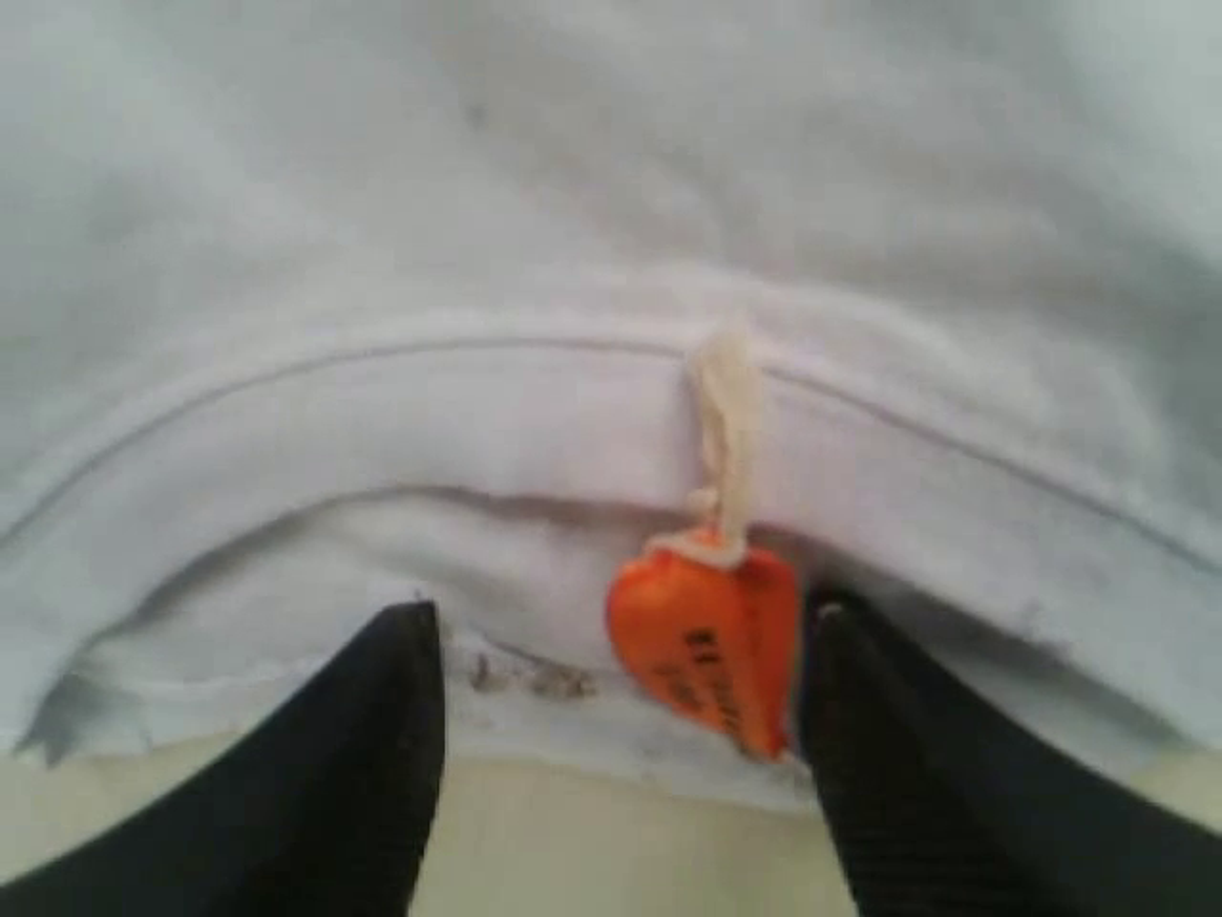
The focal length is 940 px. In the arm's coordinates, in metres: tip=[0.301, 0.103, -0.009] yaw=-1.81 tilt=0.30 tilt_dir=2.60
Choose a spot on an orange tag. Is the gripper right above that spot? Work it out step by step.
Orange tag: pixel (707, 640)
Where the gripper would land: (625, 618)
Gap right in the picture ≈ 0.010 m
Gap up in the picture ≈ 0.008 m, after correcting for the viewing angle (in raw pixels, the point is below the landing spot)
Picture right, in the arm's axes = (cos(yaw), sin(yaw)) = (cos(-1.81), sin(-1.81)) = (-0.237, -0.972)
Picture up, in the arm's axes = (-sin(yaw), cos(yaw)) = (0.972, -0.237)
Move = gap right × picture right + gap up × picture up = 0.010 × (-0.237, -0.972) + 0.008 × (0.972, -0.237) = (0.005, -0.012) m
New position = tip + move = (0.301, 0.103) + (0.005, -0.012) = (0.306, 0.091) m
Length of the move = √(0.005² + (-0.012)²) = 0.013 m
Lined up (within 0.02 m)? 0.013 < 0.02, so yes
